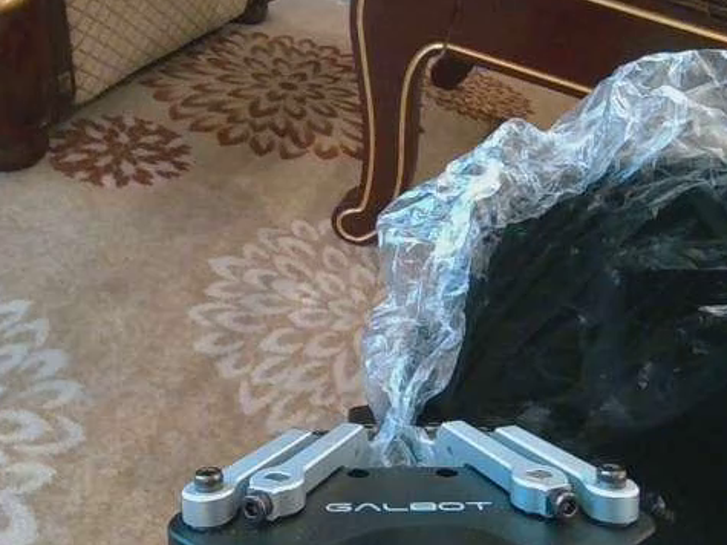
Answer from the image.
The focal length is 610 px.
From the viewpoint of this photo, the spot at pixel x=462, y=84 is 153.0 cm away.
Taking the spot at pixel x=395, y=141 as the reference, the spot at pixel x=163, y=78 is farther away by 38.6 cm.
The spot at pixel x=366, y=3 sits 71.7 cm from the camera.
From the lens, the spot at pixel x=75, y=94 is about 95.6 cm away.
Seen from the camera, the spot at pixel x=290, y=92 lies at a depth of 128.0 cm.
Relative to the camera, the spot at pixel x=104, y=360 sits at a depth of 67.4 cm.
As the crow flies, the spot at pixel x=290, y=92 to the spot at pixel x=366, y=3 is 58.8 cm.
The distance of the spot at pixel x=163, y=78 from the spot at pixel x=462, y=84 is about 73.3 cm.
